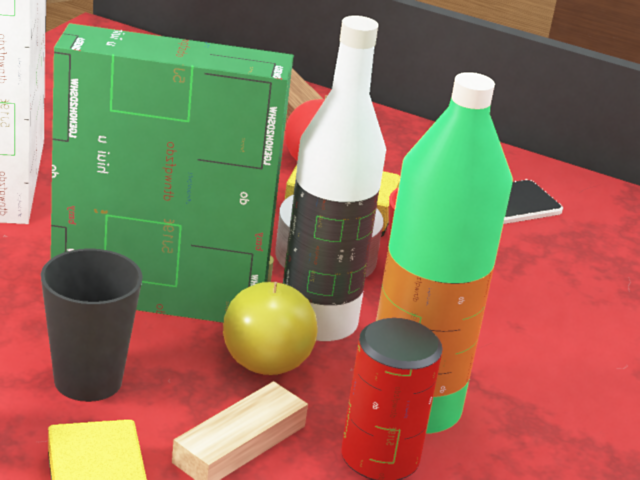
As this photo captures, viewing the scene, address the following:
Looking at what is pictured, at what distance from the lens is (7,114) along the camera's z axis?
130.5 cm

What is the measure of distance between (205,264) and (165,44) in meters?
0.20

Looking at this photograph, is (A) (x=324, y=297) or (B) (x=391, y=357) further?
(A) (x=324, y=297)

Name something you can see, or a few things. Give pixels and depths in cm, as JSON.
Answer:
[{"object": "cup", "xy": [90, 326], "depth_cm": 109.2}, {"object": "can", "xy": [390, 398], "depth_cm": 105.3}]

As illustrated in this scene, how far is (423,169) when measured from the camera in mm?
1049

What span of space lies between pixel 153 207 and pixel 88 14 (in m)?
0.71

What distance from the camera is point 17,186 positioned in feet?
4.42

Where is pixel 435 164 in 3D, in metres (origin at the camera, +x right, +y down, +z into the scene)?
(0.089, -0.058, 1.043)

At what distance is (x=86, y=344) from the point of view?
1104 millimetres

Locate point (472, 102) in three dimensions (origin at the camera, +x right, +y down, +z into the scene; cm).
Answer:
(11.6, -10.4, 102.9)

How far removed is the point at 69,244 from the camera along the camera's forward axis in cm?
123.3

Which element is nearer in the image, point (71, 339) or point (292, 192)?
point (71, 339)

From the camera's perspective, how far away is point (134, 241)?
4.021 feet

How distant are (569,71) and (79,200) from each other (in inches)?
26.58

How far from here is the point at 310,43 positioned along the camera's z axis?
1756mm

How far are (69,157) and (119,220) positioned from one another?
0.07 m

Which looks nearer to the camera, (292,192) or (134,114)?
(134,114)

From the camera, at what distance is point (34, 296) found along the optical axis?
126.5 centimetres
